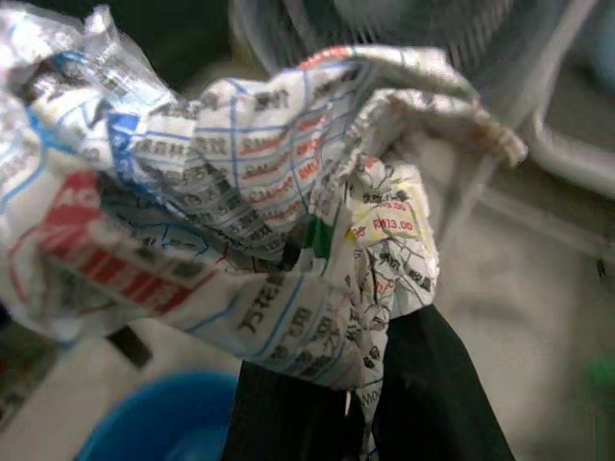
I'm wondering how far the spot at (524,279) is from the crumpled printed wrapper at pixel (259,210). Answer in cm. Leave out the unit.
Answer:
95.4
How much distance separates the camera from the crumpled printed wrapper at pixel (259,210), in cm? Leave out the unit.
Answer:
6.1
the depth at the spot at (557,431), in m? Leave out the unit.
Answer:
0.780
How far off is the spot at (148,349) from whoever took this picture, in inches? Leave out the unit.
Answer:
29.4
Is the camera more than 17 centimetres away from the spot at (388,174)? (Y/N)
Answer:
N.
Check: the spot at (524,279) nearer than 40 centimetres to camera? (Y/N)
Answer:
N.
